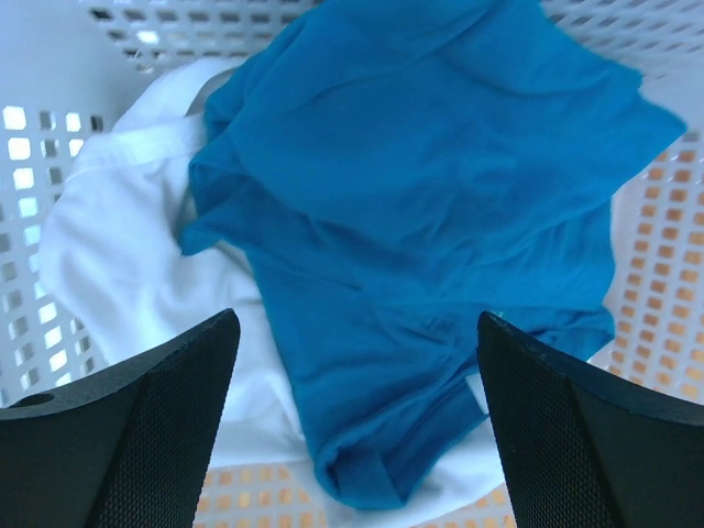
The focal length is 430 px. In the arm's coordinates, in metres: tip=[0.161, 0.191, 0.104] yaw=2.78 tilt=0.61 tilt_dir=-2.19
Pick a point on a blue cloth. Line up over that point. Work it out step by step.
Blue cloth: pixel (411, 165)
Going straight down, the gripper lands at: (335, 274)
Offset right in the image ≈ 0.028 m
Offset up in the image ≈ 0.052 m
Image right, in the arm's axes = (cos(yaw), sin(yaw)) = (cos(2.78), sin(2.78)) = (-0.935, 0.354)
Image up, in the arm's axes = (-sin(yaw), cos(yaw)) = (-0.354, -0.935)
Move = offset right * image right + offset up * image up = 0.028 * (-0.935, 0.354) + 0.052 * (-0.354, -0.935) = (-0.045, -0.039) m
Target = tip + move = (0.161, 0.191) + (-0.045, -0.039) = (0.116, 0.152) m
Distance to move = sqrt((-0.045)^2 + (-0.039)^2) = 0.060 m
Lined up before the move (within 0.02 m)? 0.060 >= 0.02, so no
